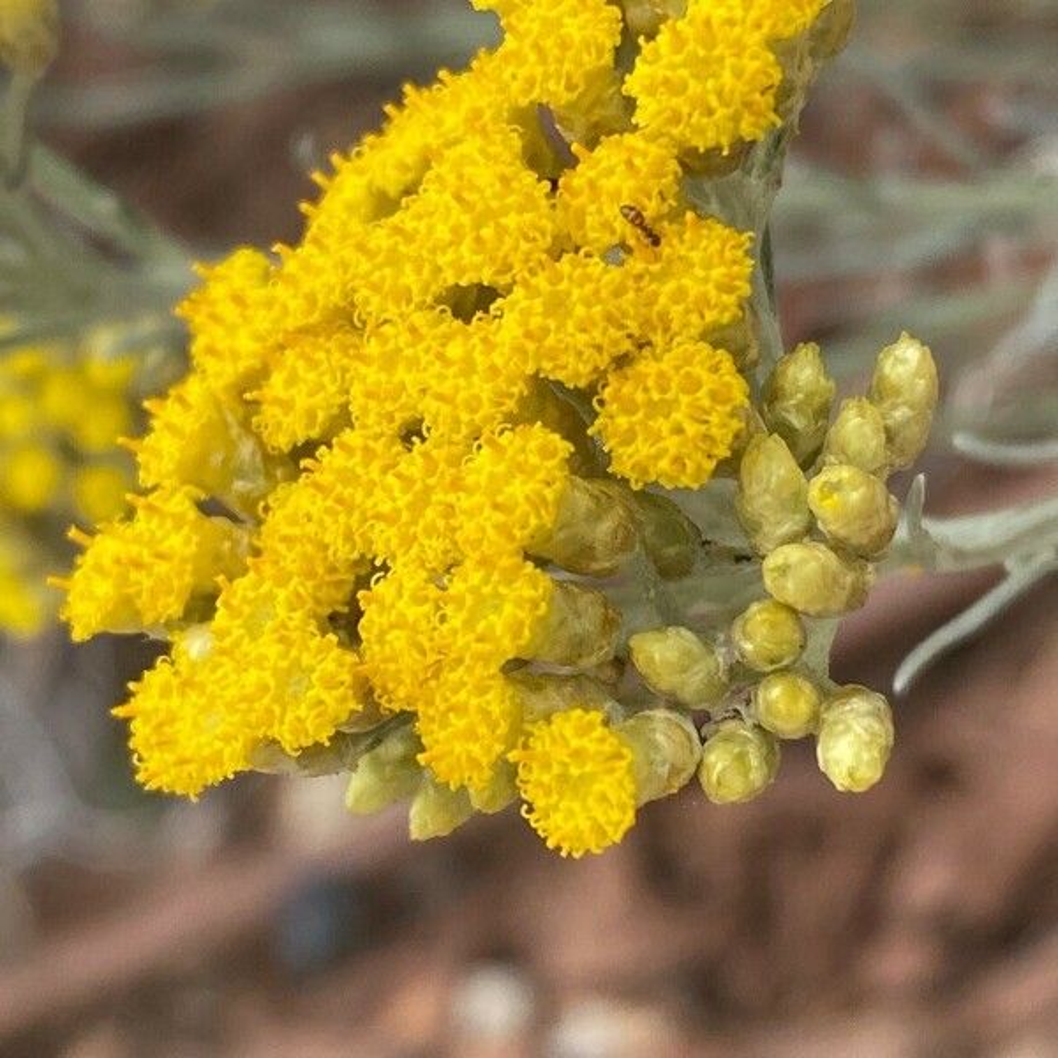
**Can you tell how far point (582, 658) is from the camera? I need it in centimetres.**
around 7.3cm

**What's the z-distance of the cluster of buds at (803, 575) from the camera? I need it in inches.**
around 2.8in

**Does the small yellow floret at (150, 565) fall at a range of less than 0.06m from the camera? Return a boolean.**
false

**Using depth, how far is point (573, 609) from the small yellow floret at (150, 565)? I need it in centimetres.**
around 1.3cm

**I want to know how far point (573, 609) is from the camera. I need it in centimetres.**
around 7.3cm

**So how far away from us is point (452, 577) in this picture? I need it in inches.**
around 2.8in

